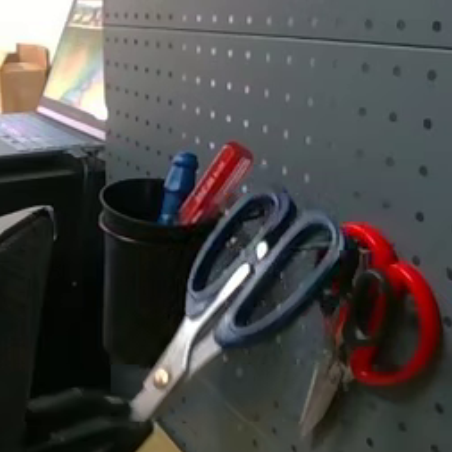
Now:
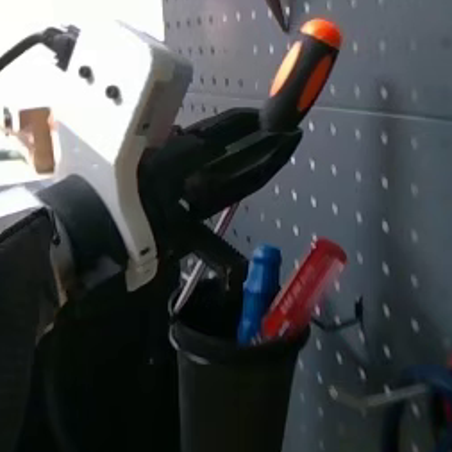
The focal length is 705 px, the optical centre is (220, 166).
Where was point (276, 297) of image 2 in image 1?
[191, 191]
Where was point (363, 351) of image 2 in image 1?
hidden
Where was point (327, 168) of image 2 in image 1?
[241, 88]
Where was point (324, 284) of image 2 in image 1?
[233, 179]
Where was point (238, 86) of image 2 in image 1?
[168, 20]
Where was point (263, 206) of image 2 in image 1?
[185, 124]
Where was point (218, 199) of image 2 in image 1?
moved
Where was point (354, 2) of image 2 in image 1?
out of view
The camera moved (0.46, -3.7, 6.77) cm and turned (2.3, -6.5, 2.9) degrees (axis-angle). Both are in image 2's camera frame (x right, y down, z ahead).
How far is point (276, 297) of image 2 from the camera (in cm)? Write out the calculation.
Match in image 1: (191, 191)
Lens distortion: small
Corrected for the turn = (191, 191) rotated by (-2.3, 6.5, -2.9) degrees = (273, 219)
Shift in y = 219 - 297 = -78 px
Pixels from centre = 219 - 166 = 53 px
Depth = (focal length × move down - pixels from centre × move ahead) / shift = (705 × (-3.7) - 53 × 6.77) / (-78) = (-2608.5 - 358.81) / (-78) = -2967.31 / (-78) = 38.0 cm
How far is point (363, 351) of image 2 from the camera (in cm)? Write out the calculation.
Match in image 1: hidden, so can't triangulate
Estimated depth ≈ 40.0 cm
